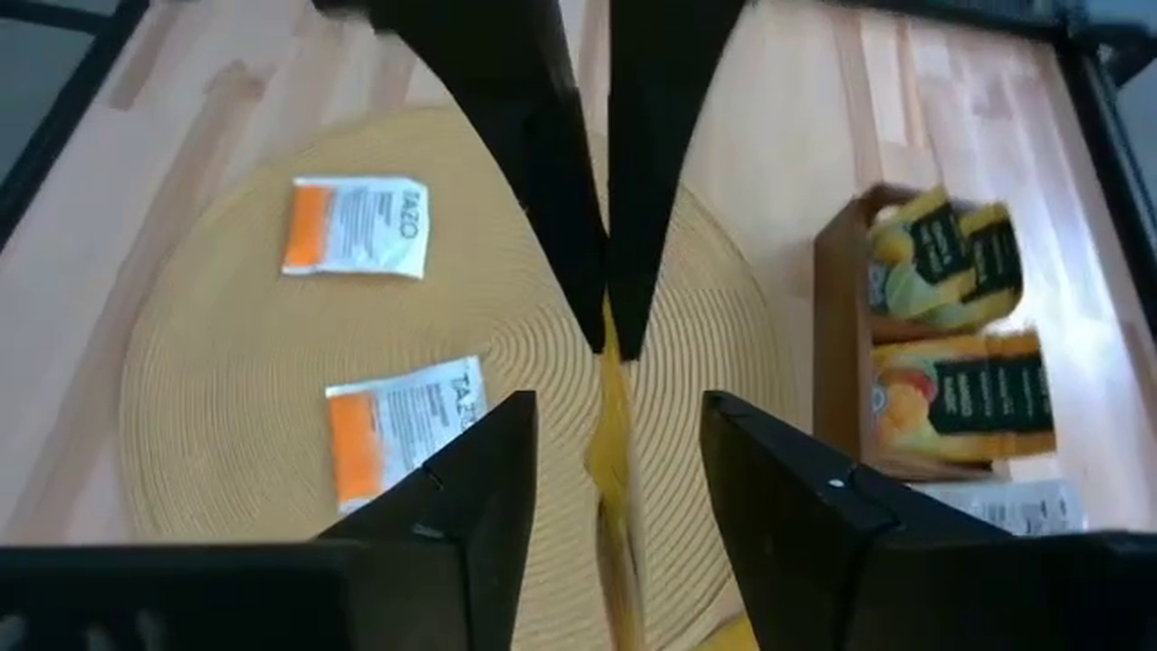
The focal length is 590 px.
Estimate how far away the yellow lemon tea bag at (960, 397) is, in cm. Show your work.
Real size ~ 6.7 cm
Edge pixels: (953, 337), (968, 461)
Size in the image = sqrt((968 - 953)**2 + (461 - 337)**2) = 125 px
Depth = focal length * real size / size in the image = 590 * 6.7 / 125 = 31.6 cm
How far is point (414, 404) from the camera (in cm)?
31.3
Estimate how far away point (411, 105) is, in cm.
40.0
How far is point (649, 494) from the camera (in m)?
0.315
